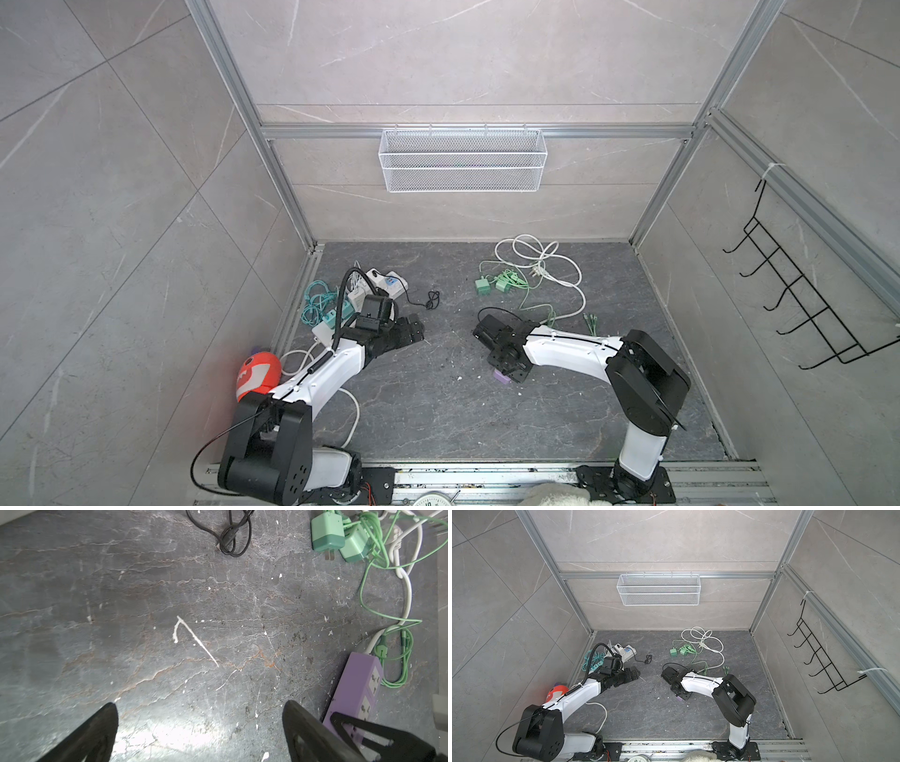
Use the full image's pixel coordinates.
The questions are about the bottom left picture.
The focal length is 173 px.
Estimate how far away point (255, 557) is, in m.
0.22
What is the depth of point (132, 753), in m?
0.15
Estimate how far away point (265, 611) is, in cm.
22.3
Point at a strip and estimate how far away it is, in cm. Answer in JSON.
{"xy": [355, 682], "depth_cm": 25.6}
